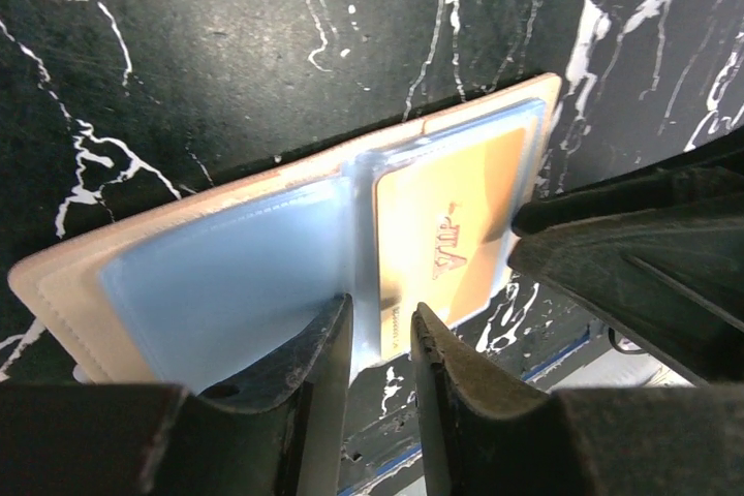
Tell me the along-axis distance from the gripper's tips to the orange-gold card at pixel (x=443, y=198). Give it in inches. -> Estimated 0.9 inches.
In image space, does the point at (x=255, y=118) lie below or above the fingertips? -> The point at (x=255, y=118) appears above the fingertips in the shot.
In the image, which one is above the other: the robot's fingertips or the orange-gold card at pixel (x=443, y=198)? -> The orange-gold card at pixel (x=443, y=198) appears above the robot's fingertips in the image.
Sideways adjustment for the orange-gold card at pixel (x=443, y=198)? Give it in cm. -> 2.1 centimeters to the right, approximately.
